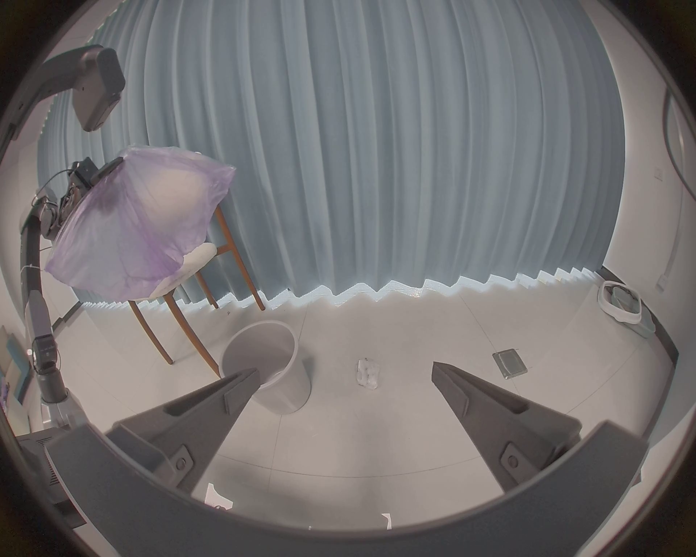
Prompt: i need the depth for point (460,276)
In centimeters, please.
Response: 102.7 cm

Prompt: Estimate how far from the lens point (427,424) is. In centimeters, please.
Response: 44.4 cm

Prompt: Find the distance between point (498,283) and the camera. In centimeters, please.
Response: 95.2 cm

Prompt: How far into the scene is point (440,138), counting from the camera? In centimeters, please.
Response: 57.4 cm

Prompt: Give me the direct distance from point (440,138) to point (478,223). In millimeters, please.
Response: 423 mm

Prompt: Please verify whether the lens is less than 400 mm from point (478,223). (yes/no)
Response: no

